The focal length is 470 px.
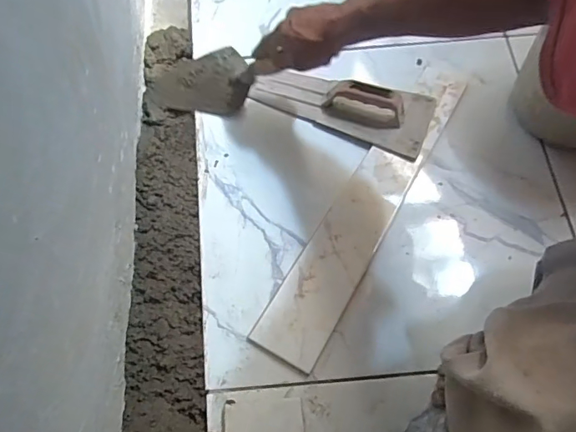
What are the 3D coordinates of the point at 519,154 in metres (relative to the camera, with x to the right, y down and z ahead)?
(0.329, -0.086, 0.690)

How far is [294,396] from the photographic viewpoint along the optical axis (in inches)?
21.62

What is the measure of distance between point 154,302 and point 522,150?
55.6 centimetres

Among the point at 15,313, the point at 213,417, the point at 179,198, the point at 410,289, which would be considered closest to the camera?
the point at 15,313

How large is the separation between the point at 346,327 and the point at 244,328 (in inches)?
5.07

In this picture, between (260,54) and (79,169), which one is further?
(260,54)

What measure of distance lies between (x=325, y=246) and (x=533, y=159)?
32.6cm

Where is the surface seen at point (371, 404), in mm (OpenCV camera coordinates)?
(99, 225, 552)

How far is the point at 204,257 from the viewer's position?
62.6 cm

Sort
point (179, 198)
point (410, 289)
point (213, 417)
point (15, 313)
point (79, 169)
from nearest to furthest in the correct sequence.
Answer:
point (15, 313)
point (79, 169)
point (213, 417)
point (410, 289)
point (179, 198)

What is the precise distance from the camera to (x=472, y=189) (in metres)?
0.67

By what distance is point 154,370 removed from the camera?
1.854 ft

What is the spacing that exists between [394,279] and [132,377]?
0.35 meters

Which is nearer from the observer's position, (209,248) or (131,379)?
(131,379)

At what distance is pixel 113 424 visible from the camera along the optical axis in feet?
1.59

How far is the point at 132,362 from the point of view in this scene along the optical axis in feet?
1.87

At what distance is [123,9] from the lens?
0.63 m

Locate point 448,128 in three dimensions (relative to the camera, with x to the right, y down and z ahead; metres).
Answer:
(0.234, -0.126, 0.705)

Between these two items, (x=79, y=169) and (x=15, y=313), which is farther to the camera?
(x=79, y=169)

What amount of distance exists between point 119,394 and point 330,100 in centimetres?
48.7

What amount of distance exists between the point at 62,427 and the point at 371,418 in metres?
0.34

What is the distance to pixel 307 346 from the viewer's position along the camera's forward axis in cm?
57.1

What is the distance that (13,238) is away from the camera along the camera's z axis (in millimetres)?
314
